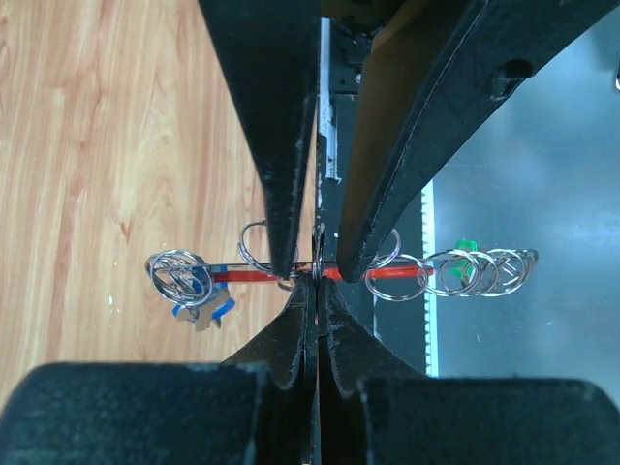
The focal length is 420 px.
How far back from the lens is the spot at (x=513, y=320)? In cm, please.
=> The spot at (x=513, y=320) sits about 44.6 cm away.
What depth would a depth sensor at the camera report for the spot at (x=313, y=77)? In cm, please.
=> Somewhere near 7.5 cm.
Tell me the distance from the viewpoint to the spot at (x=66, y=227). In cm, please.
=> Around 45.1 cm.
distance camera the spot at (x=598, y=264)
In cm, please.
=> 46.1 cm from the camera.
What is the depth value of the spot at (x=395, y=367)? In cm, please.
=> The spot at (x=395, y=367) sits about 7.8 cm away.
In this photo, does the spot at (x=280, y=126) lie less than 20 cm from the point the shot was taken from? Answer yes or no.
=> Yes
